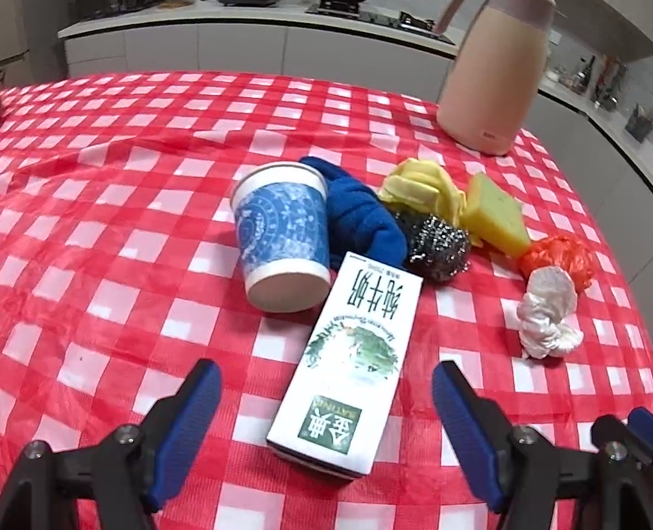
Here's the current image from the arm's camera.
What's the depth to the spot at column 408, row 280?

22 cm.

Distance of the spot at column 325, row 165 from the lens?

28 cm.

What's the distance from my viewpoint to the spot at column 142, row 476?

6 cm.

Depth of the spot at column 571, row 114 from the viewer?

143 cm.

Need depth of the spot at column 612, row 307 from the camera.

29 cm.

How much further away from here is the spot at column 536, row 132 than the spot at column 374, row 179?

122 cm.

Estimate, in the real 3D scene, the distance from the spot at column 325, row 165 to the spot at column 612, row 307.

35 cm.

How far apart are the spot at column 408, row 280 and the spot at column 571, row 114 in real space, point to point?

199 cm.

